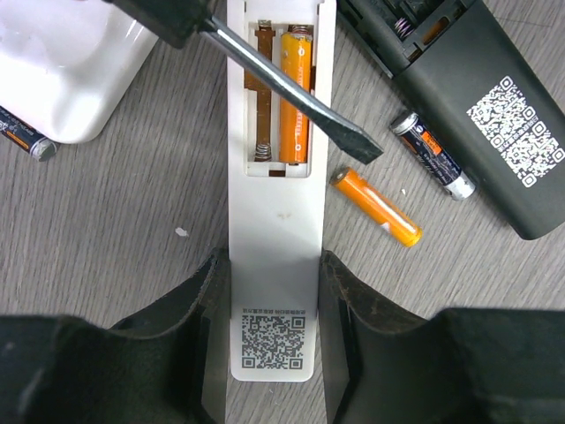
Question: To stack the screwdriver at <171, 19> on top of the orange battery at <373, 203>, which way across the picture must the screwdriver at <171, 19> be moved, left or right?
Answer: Right

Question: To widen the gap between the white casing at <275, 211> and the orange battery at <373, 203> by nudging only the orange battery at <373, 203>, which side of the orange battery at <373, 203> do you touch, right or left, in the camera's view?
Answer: Left

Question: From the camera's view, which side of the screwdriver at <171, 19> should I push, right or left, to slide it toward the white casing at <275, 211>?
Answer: Left

